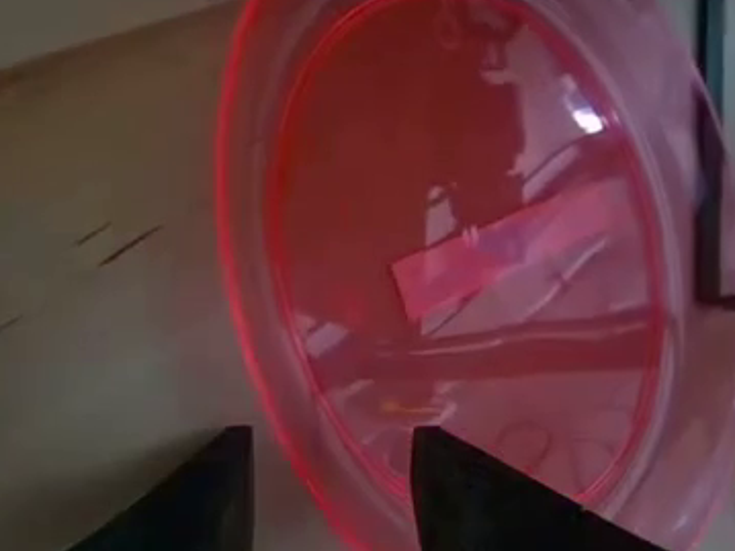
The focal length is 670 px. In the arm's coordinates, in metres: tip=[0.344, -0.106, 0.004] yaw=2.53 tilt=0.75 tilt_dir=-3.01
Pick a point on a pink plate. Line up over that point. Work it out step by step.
Pink plate: at (480, 295)
Where the gripper would land: (304, 458)
Gap right in the image ≈ 0.042 m
Gap up in the image ≈ 0.033 m
Image right, in the arm's axes = (cos(yaw), sin(yaw)) = (cos(2.53), sin(2.53)) = (-0.819, 0.574)
Image up, in the arm's axes = (-sin(yaw), cos(yaw)) = (-0.574, -0.819)
Move = gap right × image right + gap up × image up = 0.042 × (-0.819, 0.574) + 0.033 × (-0.574, -0.819) = (-0.053, -0.003) m
Goal = tip + move = (0.344, -0.106) + (-0.053, -0.003) = (0.291, -0.109) m
Length of the move = √((-0.053)² + (-0.003)²) = 0.053 m
Lined up to begin with (within 0.02 m)? 0.053 ≥ 0.02, so no
